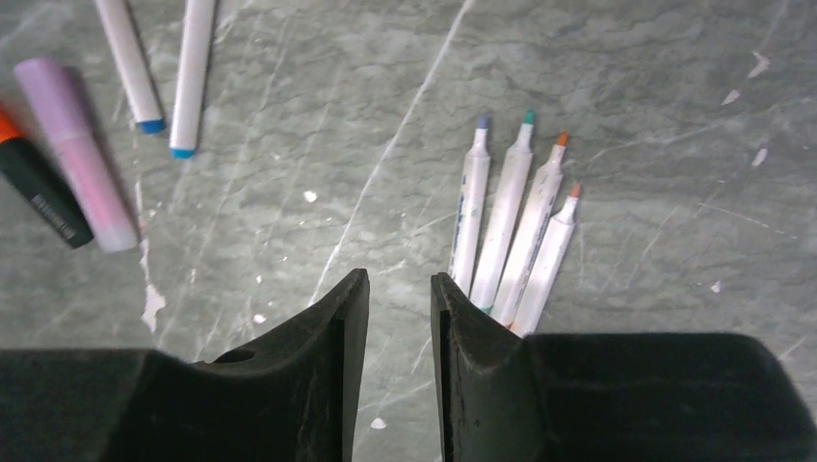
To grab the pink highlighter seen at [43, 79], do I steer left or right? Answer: The pink highlighter seen at [43, 79] lies to the gripper's left.
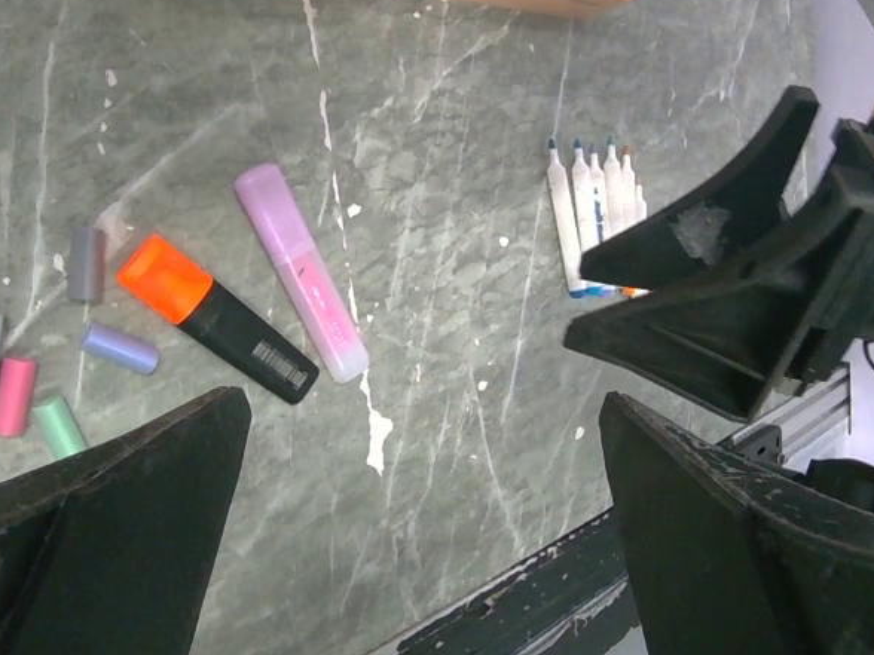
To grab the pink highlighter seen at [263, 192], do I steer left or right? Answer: The pink highlighter seen at [263, 192] lies to the gripper's left.
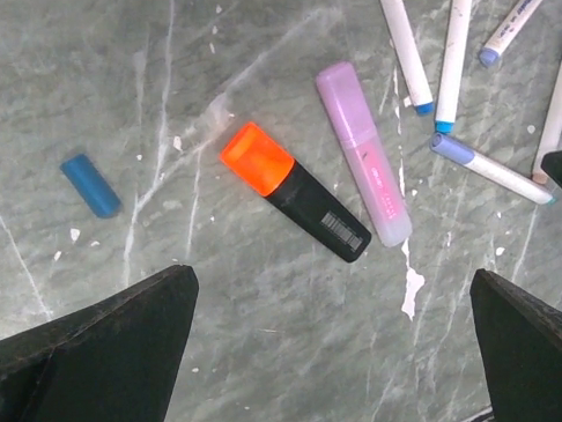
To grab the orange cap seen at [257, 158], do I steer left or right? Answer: The orange cap seen at [257, 158] lies to the gripper's left.
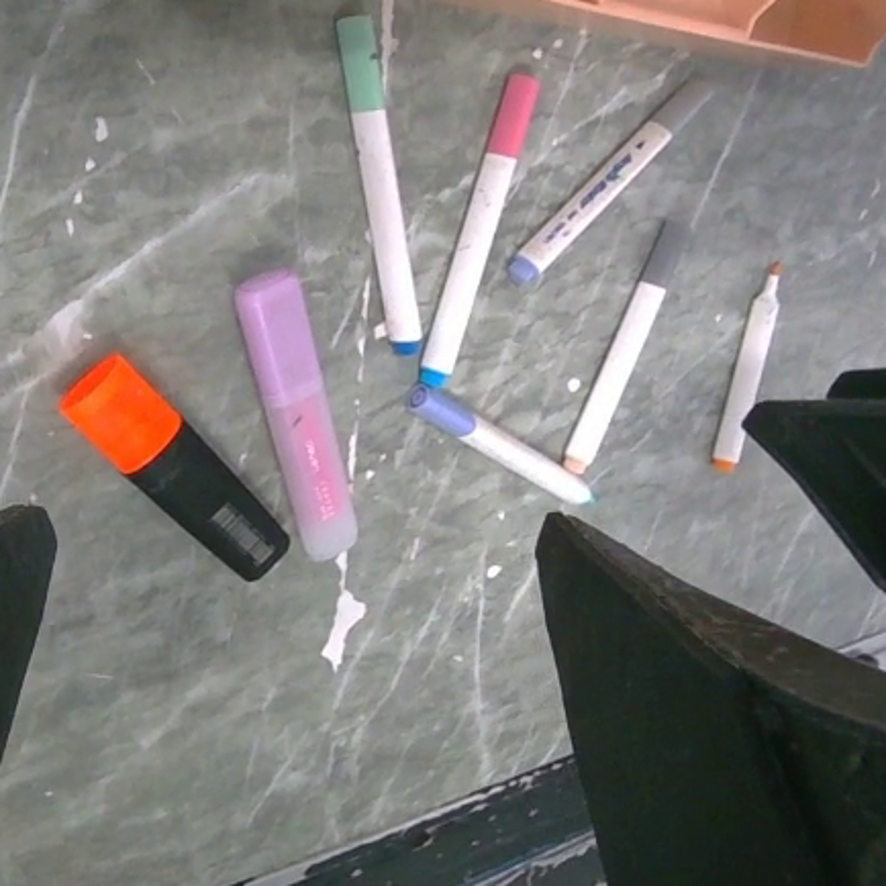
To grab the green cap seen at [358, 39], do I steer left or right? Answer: The green cap seen at [358, 39] lies to the gripper's right.
